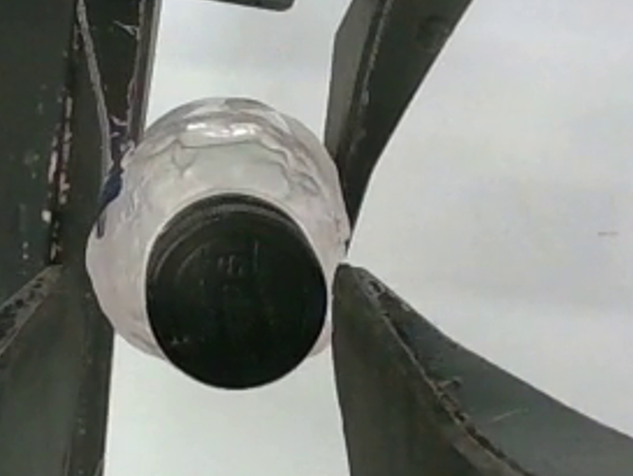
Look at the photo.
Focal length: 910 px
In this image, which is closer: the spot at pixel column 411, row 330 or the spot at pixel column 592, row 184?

the spot at pixel column 411, row 330

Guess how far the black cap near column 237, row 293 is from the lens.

5.7 inches

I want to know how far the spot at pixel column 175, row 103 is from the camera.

17.0 inches

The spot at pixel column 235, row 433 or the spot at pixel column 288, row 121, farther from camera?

the spot at pixel column 235, row 433

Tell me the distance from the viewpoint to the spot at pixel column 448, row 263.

17.3 inches

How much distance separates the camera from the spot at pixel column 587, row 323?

17.5 inches

